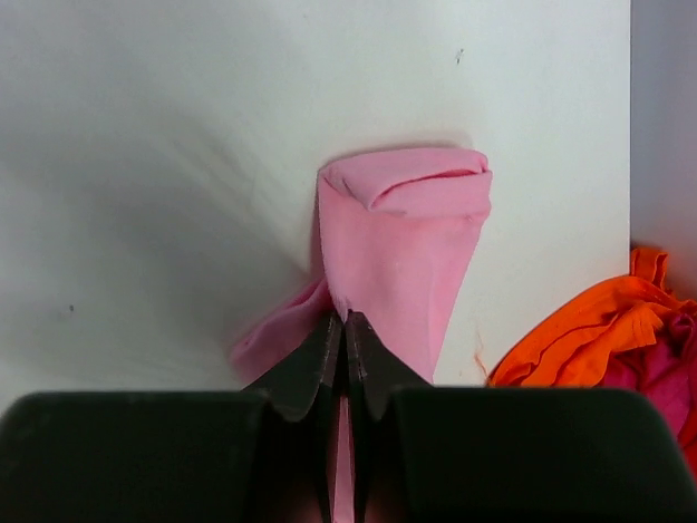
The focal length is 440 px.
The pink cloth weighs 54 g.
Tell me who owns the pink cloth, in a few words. Can't tell from the photo.
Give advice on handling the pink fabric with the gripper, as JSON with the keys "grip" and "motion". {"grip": "gentle but secure pinch", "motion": "lift slowly to avoid dragging or snagging"}
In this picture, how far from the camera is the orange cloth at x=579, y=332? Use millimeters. 339
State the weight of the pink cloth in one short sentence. The pink cloth weighs 54 g.
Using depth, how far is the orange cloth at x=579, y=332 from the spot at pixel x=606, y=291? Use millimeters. 44
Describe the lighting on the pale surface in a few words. Soft, with a shadow on the left.
